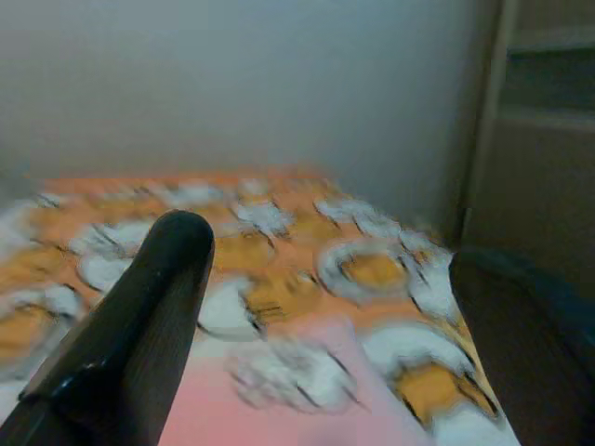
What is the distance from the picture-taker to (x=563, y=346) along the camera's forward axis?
0.205ft

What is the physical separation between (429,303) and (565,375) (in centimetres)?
48.2

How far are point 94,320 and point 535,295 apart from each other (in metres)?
0.079

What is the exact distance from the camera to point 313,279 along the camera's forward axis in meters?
0.583

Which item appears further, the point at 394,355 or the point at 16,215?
the point at 16,215

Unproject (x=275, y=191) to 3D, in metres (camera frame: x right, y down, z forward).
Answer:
(-0.063, -0.081, 0.957)

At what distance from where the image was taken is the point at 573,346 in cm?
6.1

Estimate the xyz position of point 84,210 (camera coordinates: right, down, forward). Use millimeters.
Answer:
(-480, -30, 832)

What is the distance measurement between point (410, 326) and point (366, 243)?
23.7 centimetres

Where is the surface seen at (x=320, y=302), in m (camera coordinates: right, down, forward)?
(0.027, 0.110, 0.529)

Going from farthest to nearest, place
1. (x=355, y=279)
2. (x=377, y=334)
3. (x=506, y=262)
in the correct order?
(x=355, y=279) → (x=377, y=334) → (x=506, y=262)

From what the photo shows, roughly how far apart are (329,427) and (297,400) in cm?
4.1

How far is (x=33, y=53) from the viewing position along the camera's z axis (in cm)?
90.7

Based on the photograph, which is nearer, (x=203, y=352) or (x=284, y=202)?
(x=203, y=352)

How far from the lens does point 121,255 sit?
2.139 ft

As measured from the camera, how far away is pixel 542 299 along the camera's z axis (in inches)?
2.74

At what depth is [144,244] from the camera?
87 millimetres

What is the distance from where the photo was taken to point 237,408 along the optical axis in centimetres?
35.4

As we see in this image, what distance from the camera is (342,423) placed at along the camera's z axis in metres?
0.343

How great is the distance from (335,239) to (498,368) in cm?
63.0

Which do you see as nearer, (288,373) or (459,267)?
(459,267)

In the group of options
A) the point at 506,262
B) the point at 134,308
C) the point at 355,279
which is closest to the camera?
the point at 134,308

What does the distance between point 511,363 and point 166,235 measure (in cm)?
8.1
